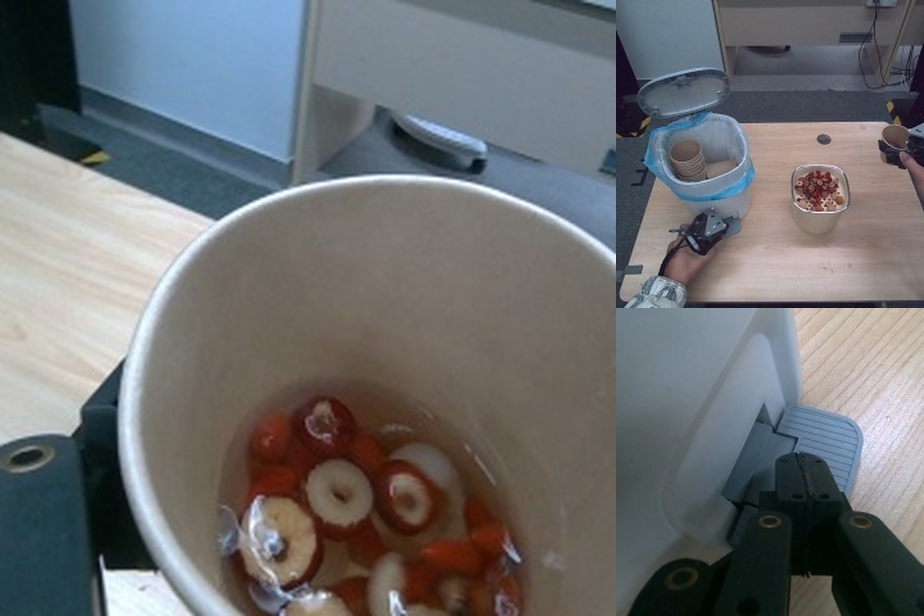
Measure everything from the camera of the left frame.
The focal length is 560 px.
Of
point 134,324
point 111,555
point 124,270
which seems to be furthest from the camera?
point 124,270

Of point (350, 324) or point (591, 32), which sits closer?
point (350, 324)

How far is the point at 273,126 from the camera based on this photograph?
1629 millimetres

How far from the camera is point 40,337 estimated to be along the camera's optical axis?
14.81 inches

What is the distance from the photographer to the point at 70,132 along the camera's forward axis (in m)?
1.803

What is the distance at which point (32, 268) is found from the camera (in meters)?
0.425

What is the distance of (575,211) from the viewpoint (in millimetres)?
1825

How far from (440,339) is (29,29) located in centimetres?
168.0

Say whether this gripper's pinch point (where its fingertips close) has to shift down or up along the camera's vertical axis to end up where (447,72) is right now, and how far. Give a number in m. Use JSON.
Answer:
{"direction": "up", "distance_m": 0.574}

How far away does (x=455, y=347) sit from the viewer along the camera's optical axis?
11.5 centimetres

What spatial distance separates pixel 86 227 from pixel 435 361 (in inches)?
16.32

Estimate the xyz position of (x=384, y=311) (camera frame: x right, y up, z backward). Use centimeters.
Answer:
(1.6, -0.1, -11.6)

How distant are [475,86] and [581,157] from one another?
0.302m

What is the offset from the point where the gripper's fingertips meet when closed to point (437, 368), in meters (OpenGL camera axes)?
(0.013, -0.007, -0.010)

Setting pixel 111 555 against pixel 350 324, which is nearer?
pixel 111 555

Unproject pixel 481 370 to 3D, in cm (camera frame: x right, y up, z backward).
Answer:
(3.6, -1.3, -11.3)

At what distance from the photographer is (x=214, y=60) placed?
1586 mm

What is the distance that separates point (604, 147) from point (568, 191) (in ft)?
2.377

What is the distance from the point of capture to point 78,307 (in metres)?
0.401

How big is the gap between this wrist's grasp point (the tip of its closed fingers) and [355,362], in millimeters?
16

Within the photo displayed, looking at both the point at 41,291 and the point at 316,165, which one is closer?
the point at 41,291

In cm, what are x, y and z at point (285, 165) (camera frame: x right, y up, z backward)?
(-6.3, 42.8, -168.0)

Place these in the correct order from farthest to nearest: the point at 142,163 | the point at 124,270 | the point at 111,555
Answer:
the point at 142,163 > the point at 124,270 > the point at 111,555

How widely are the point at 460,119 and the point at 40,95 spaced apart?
1143 millimetres

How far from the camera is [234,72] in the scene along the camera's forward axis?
157.9cm

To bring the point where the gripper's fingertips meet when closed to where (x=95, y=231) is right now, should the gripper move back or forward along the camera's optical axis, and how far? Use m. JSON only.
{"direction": "forward", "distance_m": 0.354}

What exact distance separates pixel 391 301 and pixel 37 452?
0.228 feet
